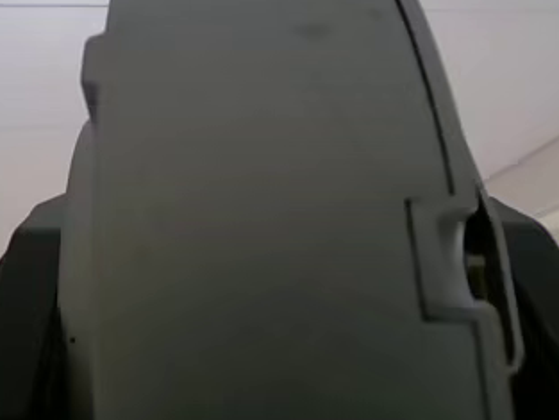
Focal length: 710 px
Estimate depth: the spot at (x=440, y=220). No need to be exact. 3 inches.
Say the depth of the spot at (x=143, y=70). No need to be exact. 3 inches.
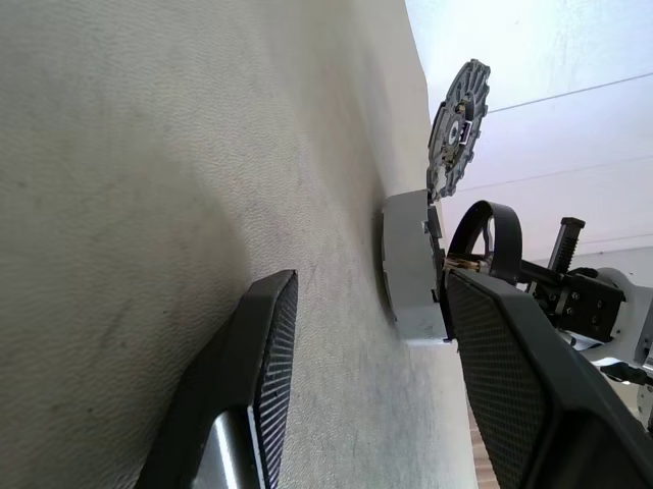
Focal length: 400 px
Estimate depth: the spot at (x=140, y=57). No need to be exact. 3 inches.
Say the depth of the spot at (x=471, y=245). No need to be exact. 10 inches.
